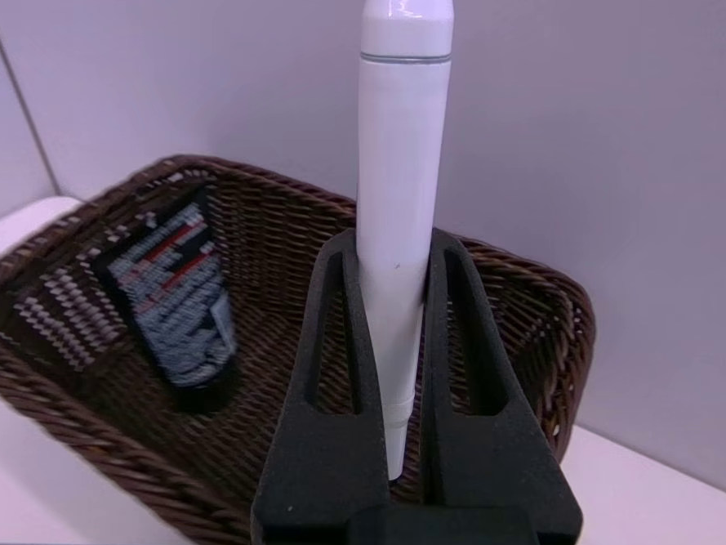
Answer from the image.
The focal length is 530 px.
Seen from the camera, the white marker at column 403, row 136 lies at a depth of 0.090 m.
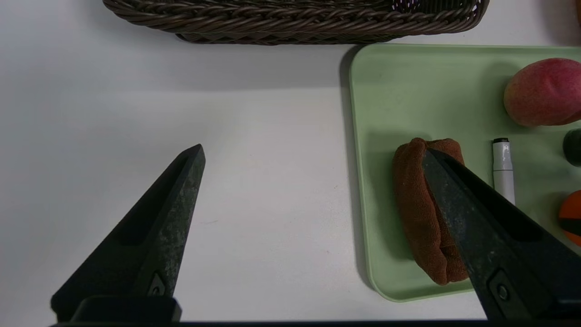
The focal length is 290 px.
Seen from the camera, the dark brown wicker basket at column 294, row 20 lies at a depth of 0.206 m.
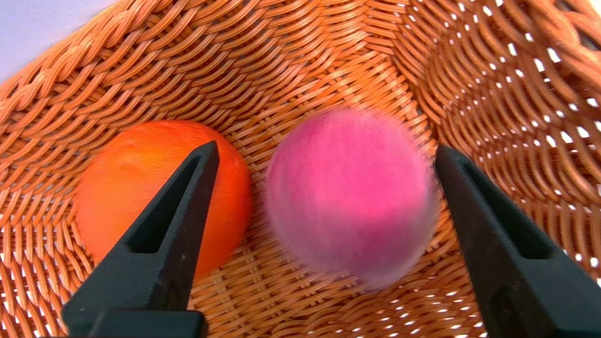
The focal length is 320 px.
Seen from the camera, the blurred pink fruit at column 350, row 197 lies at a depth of 0.120 m.
